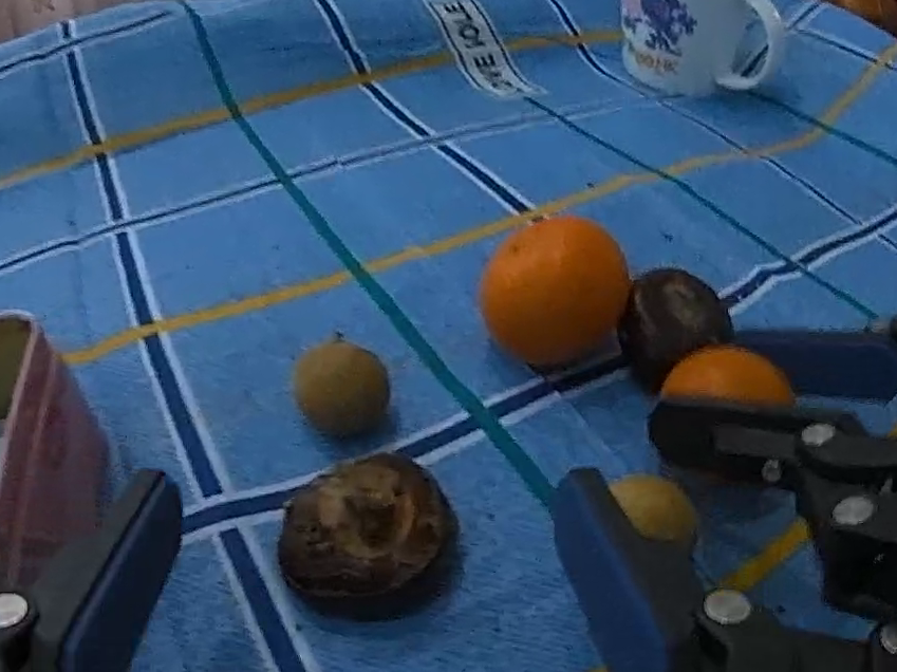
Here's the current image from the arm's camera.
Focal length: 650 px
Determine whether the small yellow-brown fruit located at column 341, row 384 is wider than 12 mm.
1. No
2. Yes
2. Yes
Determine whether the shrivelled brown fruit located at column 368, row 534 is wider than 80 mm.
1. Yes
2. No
2. No
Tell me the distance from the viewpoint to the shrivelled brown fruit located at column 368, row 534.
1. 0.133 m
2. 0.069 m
1. 0.133 m
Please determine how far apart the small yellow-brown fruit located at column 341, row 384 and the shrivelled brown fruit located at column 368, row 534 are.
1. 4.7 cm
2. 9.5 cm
1. 4.7 cm
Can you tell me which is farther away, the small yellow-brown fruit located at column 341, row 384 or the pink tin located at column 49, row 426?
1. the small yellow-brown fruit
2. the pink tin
1. the small yellow-brown fruit
